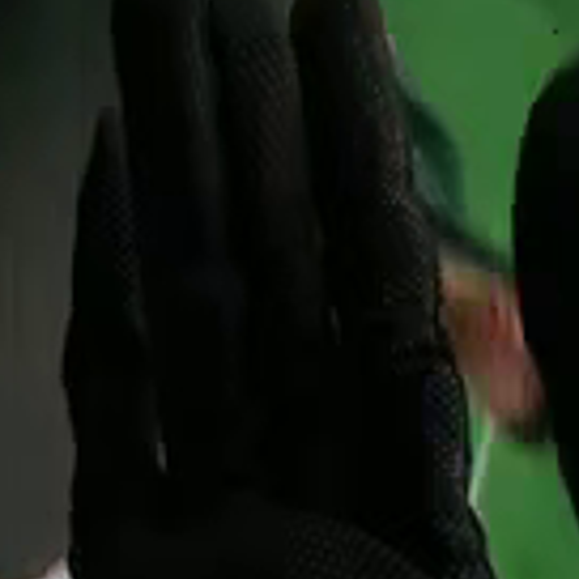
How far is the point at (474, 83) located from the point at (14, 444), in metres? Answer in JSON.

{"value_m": 1.35}

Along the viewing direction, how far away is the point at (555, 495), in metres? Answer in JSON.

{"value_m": 1.25}

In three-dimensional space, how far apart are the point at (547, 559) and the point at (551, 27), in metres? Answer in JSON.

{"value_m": 0.81}

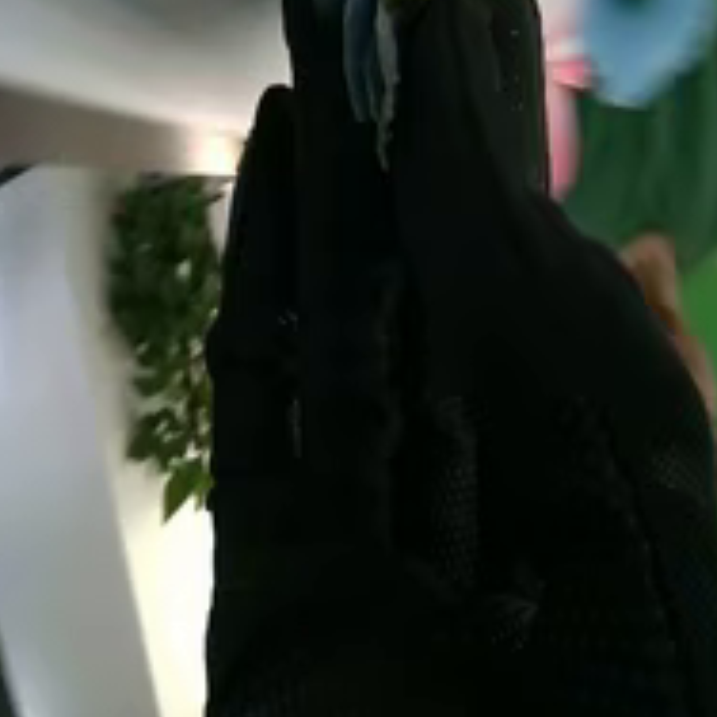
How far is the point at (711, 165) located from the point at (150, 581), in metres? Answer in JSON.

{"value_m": 2.54}

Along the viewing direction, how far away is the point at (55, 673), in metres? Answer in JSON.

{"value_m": 2.25}

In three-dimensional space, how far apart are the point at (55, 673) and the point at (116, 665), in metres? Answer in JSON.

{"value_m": 0.31}

